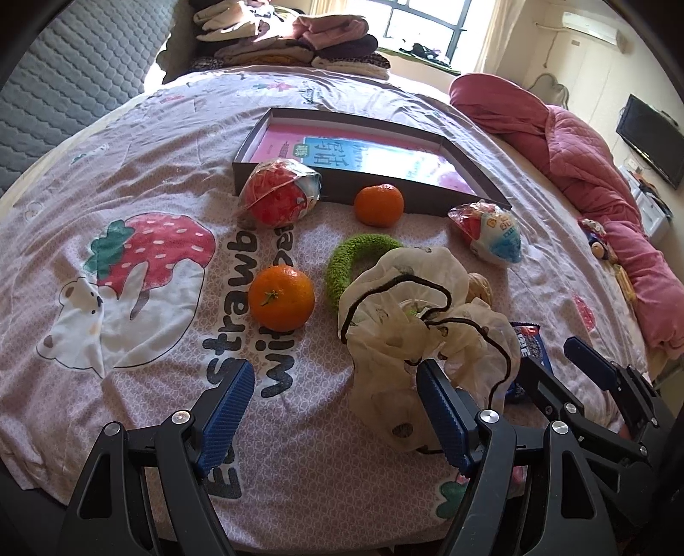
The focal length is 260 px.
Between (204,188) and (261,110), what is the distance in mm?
275

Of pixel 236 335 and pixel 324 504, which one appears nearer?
pixel 324 504

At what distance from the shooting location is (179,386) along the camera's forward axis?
11.6 cm

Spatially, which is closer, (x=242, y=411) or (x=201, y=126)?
(x=242, y=411)

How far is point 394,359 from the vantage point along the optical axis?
0.329ft

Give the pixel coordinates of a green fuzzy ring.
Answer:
(342, 265)

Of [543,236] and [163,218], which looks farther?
[543,236]

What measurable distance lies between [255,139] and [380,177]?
0.557ft

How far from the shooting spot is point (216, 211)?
0.200 m

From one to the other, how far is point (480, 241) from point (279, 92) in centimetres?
56.7

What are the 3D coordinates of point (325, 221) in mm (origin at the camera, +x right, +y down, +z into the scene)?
(-10, -57, 206)

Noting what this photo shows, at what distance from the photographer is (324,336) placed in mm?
153

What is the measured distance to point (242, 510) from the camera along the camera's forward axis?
93 mm

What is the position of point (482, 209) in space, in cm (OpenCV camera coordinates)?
(12.6, -7.3, 19.7)

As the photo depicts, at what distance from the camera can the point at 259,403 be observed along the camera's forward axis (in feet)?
0.405

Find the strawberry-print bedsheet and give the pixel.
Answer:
[128, 180]

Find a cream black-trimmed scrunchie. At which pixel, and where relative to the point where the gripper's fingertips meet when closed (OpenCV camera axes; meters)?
(411, 300), offset (0.031, -0.032, -0.023)

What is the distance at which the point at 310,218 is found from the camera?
208 millimetres

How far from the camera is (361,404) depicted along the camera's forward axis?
0.348 feet

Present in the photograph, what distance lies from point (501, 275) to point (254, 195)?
22.1cm
